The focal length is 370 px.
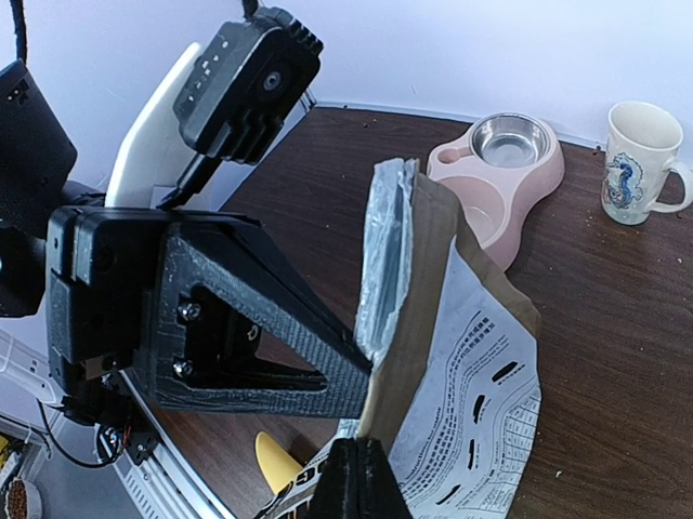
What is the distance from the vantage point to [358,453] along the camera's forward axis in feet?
0.275

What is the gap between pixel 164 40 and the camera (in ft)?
1.820

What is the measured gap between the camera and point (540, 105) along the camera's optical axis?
50.9cm

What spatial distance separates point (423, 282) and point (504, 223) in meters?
0.326

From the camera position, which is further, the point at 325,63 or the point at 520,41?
the point at 325,63

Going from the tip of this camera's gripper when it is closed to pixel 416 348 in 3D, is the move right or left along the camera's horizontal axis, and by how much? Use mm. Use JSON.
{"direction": "right", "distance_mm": 19}

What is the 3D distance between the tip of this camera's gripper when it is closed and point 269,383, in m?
0.039

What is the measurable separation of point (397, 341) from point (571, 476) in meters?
0.320

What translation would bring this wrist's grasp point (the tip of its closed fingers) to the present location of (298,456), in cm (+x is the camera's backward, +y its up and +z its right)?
(-29.2, -17.9, -6.4)

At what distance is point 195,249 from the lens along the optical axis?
104 millimetres

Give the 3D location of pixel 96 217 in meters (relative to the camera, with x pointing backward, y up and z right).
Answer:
(-0.090, 0.012, -0.076)

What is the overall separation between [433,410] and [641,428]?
0.309 meters

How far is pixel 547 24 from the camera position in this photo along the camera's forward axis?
0.392 m

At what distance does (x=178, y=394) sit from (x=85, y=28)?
678 millimetres

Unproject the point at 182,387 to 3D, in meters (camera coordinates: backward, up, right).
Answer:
(-0.111, -0.045, -0.058)

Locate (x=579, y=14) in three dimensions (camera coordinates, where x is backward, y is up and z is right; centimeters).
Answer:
(-34.9, 32.3, 30.3)

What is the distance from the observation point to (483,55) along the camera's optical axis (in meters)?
0.502

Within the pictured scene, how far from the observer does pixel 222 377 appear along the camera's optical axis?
0.121 meters

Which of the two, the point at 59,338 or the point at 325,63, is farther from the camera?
the point at 325,63

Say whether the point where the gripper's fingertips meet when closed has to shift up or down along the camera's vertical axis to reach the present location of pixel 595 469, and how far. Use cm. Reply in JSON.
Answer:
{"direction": "down", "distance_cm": 15.5}

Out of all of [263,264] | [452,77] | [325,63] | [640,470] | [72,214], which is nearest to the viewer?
[72,214]

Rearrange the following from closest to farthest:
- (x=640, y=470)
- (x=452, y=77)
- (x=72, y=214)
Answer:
(x=72, y=214), (x=640, y=470), (x=452, y=77)

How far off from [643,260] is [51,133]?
55.0 cm

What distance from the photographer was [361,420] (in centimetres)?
9.8

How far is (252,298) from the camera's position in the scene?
0.342 feet

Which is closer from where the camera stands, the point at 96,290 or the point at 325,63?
the point at 96,290

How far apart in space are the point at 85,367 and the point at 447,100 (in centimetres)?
67.5
